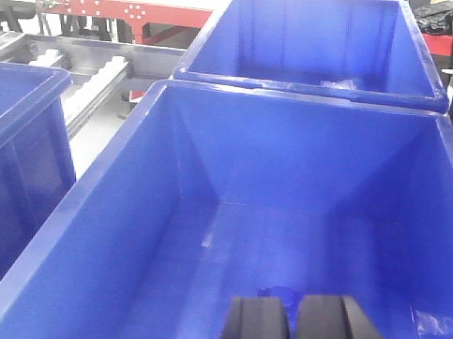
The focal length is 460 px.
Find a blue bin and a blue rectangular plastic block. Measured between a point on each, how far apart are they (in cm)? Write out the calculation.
Blue bin: pixel (33, 169), depth ≈ 52.4 cm
Blue rectangular plastic block: pixel (355, 49), depth ≈ 101.2 cm
Offset in the image plane ≈ 52.3 cm
Depth offset = 101.2 - 52.4 = 48.8 cm
Straight-line distance = sqrt(offset in the image plane^2 + depth offset^2) = sqrt(52.3^2 + 48.8^2) = 71.5 cm
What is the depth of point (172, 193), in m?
0.610
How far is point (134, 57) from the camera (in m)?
1.057
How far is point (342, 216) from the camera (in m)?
0.647
